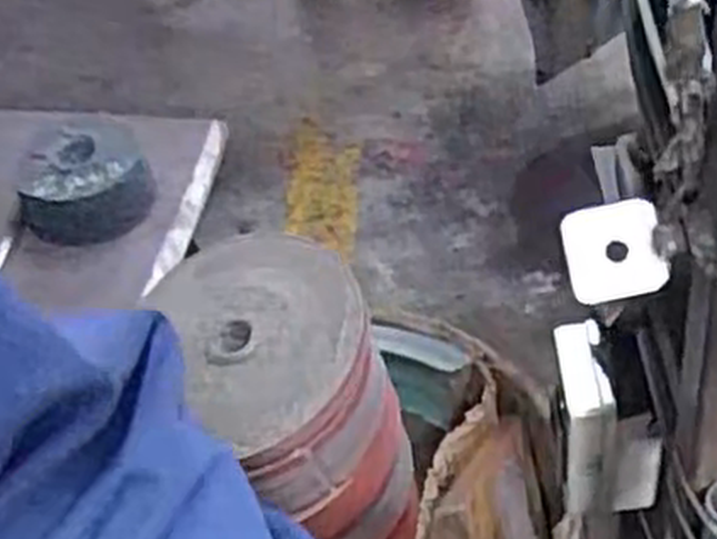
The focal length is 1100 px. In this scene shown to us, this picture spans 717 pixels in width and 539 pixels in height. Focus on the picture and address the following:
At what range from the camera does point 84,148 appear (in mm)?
879

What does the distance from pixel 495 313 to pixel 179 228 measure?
2.234ft

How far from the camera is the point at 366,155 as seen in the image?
172.2 cm

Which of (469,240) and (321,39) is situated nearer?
(469,240)

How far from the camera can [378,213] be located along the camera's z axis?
1.655 meters

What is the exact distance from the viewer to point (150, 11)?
193.4 cm

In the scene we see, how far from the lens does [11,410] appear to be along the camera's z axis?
29.3 cm

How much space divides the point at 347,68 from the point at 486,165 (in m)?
0.373

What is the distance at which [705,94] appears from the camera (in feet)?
0.905

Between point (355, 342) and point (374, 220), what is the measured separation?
0.937 meters

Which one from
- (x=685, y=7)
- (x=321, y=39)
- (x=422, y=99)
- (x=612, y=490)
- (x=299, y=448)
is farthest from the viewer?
(x=321, y=39)

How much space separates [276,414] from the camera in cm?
70.2

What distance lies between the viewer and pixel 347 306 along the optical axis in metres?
0.732

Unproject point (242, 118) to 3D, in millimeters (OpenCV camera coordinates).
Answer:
(-199, -266, 1964)

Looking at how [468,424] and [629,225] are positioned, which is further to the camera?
[468,424]

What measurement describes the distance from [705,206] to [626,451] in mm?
277

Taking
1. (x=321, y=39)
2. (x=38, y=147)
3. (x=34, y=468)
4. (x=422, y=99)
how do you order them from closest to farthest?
(x=34, y=468) < (x=38, y=147) < (x=422, y=99) < (x=321, y=39)

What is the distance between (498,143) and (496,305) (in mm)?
289

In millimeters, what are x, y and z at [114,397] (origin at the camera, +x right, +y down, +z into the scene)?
(-62, 33, 302)

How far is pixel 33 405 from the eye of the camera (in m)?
0.294

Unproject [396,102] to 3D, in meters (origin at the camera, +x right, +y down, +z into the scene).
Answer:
(0.063, -0.271, 1.780)

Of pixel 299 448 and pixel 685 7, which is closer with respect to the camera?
pixel 685 7

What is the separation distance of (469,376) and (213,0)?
47.18 inches
